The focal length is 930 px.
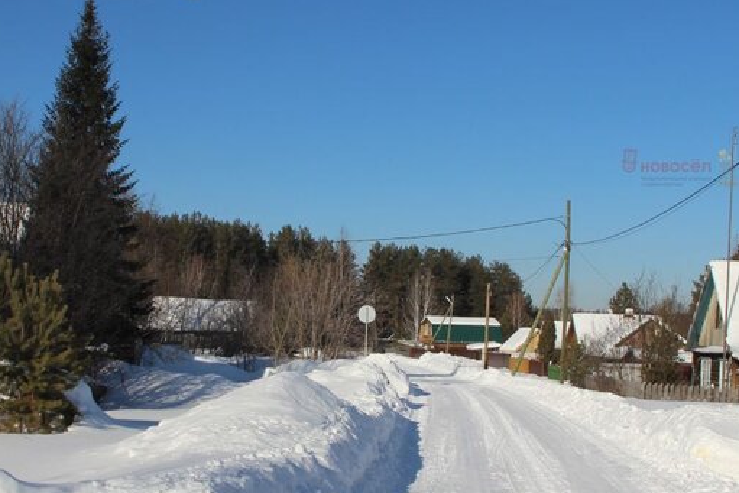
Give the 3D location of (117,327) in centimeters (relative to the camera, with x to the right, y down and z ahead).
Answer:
(-761, 244, 2757)

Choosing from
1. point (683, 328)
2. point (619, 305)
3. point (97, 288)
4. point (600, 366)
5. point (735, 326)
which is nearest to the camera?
point (97, 288)

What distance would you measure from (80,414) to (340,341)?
130 ft

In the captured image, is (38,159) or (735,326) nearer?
(38,159)

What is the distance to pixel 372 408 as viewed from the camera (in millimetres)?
21144

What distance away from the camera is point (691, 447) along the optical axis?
16.5 meters

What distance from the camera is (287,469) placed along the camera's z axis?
9.90 m

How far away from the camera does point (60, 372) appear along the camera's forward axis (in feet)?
48.3

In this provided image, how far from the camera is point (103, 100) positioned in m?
33.1

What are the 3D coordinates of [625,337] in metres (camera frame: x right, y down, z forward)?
(16.27, 5.92, 60.65)

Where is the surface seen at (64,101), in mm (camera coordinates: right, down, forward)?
(-10724, -5050, 32603)

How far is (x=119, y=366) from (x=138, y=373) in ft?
5.09

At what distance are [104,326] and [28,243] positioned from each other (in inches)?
137

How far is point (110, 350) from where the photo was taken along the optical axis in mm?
26247

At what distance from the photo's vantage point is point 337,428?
46.7ft

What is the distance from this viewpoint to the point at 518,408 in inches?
1176

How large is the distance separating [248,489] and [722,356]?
120 ft

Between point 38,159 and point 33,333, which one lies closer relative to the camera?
point 33,333

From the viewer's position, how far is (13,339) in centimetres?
1434

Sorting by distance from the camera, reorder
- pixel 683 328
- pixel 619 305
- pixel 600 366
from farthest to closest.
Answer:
pixel 619 305, pixel 683 328, pixel 600 366

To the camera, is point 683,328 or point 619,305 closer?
point 683,328

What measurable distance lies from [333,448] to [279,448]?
131cm

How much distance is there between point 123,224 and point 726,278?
26641 millimetres
